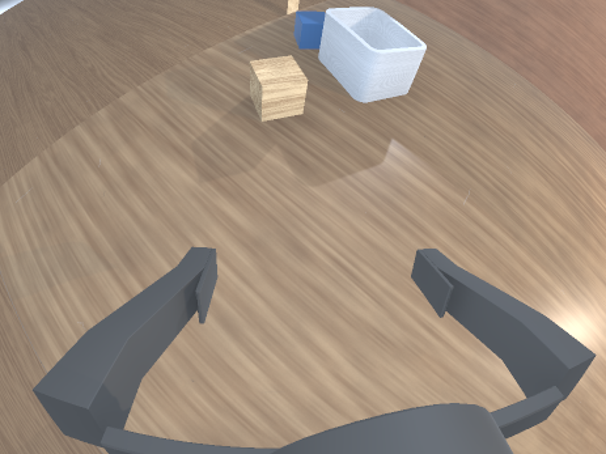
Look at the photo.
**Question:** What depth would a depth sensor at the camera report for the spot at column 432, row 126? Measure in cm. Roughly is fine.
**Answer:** 34 centimetres

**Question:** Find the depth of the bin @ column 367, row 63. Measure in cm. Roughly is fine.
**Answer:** 29 centimetres

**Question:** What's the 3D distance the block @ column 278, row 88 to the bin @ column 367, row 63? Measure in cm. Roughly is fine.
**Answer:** 10 centimetres

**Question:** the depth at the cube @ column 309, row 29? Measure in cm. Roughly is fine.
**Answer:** 35 centimetres

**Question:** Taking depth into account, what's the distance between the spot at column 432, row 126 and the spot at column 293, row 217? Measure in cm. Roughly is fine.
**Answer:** 21 centimetres

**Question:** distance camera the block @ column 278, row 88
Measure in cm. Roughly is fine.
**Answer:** 27 centimetres

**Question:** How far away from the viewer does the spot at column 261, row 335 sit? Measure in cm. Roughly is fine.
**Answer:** 21 centimetres

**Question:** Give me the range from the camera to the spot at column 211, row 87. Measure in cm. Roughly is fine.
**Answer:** 32 centimetres

